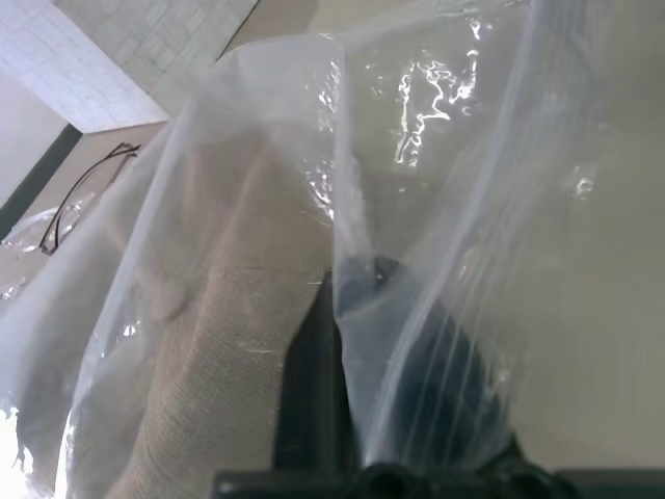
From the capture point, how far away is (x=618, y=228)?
0.425ft

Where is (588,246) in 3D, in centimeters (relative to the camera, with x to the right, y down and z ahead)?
(8.1, -0.1, 12.9)

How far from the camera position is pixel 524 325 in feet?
0.416

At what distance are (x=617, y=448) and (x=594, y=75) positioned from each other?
6.08 inches

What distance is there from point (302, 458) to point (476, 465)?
3.1 centimetres

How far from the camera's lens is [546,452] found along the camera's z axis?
11.0cm

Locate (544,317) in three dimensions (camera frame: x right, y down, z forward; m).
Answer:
(0.065, 0.020, 0.125)

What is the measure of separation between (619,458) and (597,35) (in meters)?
0.178

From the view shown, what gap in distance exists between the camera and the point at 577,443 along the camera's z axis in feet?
0.349

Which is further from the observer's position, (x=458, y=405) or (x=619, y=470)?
(x=458, y=405)

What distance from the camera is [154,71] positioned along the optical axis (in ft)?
1.245

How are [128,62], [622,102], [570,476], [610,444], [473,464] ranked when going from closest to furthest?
[570,476] → [473,464] → [610,444] → [622,102] → [128,62]

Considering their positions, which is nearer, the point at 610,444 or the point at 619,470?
the point at 619,470

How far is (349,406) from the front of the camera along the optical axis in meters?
0.077

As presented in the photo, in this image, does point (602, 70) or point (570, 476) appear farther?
point (602, 70)

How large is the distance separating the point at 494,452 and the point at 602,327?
0.066 metres

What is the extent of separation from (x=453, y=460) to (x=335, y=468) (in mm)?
26

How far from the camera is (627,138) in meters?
0.153

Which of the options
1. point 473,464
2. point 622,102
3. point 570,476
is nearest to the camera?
point 570,476

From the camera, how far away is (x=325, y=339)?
0.078 metres

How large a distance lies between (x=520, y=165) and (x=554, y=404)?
0.267ft

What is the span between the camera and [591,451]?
4.09 inches

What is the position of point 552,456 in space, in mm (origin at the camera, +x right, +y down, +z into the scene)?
(59, 55, 108)
